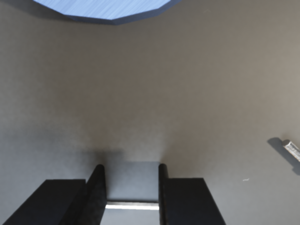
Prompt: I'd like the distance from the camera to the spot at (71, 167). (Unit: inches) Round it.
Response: 4 in.

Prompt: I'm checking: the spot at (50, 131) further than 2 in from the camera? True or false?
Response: True.

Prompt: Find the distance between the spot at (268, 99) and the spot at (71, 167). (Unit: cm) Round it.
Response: 10 cm.

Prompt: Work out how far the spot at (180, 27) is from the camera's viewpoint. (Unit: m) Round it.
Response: 0.08 m.

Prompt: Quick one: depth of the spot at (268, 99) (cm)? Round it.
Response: 8 cm.

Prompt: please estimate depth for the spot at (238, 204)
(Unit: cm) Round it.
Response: 10 cm.

